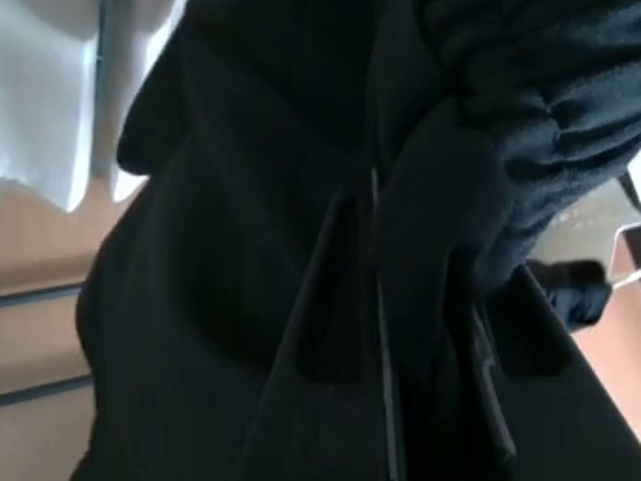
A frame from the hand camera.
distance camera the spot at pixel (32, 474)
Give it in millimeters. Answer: I'd say 1065 millimeters.
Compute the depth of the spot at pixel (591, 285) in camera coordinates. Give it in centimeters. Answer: Approximately 115.0 centimeters.
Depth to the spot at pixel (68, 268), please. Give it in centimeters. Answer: I'd estimate 118.3 centimeters.
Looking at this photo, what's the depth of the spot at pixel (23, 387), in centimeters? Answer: Close to 109.7 centimeters.
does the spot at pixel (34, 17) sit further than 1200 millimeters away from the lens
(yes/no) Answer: no
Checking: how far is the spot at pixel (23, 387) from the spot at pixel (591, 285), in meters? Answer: Close to 1.041 meters.
